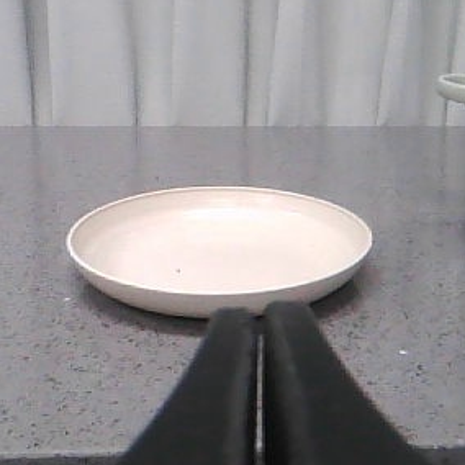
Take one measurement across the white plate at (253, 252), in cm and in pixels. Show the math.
Physical size ≈ 18.9 cm
Edge pixels: (69, 252), (367, 252)
Size in the image = 367 - 69 = 298 px
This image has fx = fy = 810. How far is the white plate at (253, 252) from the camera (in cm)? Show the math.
Distance = focal length · physical size / size in the image = 810 · 18.9 / 298 = 51.4 cm
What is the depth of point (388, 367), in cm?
42.0
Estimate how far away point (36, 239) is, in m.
0.592
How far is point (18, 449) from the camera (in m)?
0.351
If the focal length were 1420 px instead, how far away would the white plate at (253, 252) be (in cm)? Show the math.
Distance = focal length · physical size / size in the image = 1420 · 18.9 / 298 = 90.1 cm
